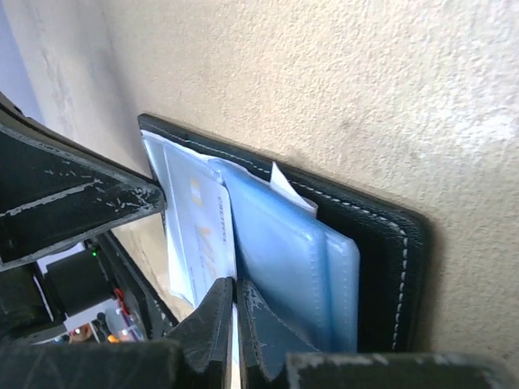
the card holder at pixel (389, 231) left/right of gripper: Right
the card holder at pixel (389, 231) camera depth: 8 cm
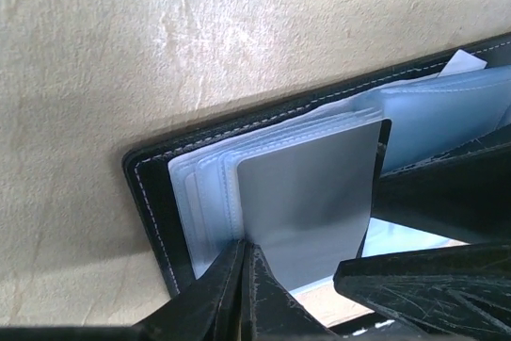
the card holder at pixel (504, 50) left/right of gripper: Right
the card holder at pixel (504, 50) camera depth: 15 cm
